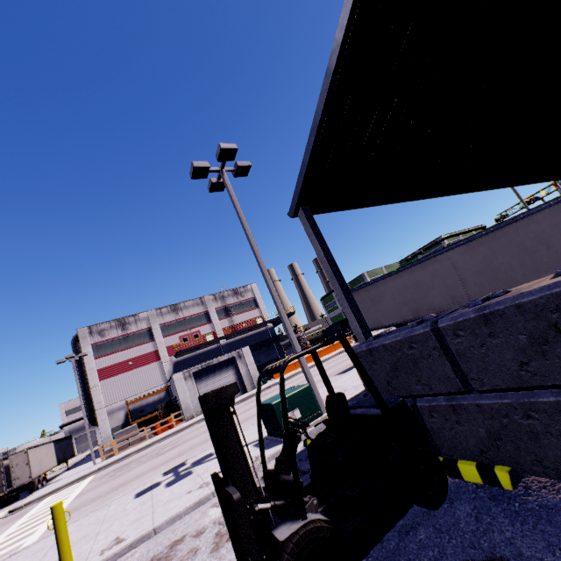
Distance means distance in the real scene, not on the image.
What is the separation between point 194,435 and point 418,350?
62.3 feet

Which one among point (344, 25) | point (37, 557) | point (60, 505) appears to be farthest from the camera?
point (37, 557)

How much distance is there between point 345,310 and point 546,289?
13.5 ft

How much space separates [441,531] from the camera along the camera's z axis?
2906 mm

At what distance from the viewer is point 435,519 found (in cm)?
310

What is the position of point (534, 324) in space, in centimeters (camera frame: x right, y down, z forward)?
(255, 45, 282)

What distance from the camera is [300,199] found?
7074 mm

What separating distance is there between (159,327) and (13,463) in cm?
1829

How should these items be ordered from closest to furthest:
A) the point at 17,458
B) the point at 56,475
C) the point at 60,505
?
the point at 60,505, the point at 17,458, the point at 56,475

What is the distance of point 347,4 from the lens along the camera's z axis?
467 centimetres

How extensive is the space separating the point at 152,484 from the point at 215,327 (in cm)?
3247

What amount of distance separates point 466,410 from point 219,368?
31128 millimetres

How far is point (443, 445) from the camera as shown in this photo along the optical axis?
4047 millimetres

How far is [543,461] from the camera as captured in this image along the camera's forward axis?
3023 millimetres

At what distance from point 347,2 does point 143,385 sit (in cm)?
3972

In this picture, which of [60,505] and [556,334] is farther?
[60,505]

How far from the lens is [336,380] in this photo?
14.0m

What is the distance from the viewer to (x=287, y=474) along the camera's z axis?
10.2 ft

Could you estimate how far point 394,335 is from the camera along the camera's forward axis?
441 cm

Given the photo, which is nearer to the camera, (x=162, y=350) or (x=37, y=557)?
(x=37, y=557)

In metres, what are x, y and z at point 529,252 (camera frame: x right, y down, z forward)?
(8.85, -1.01, 9.98)

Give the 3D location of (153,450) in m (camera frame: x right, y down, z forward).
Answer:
(-8.81, 11.85, 19.50)
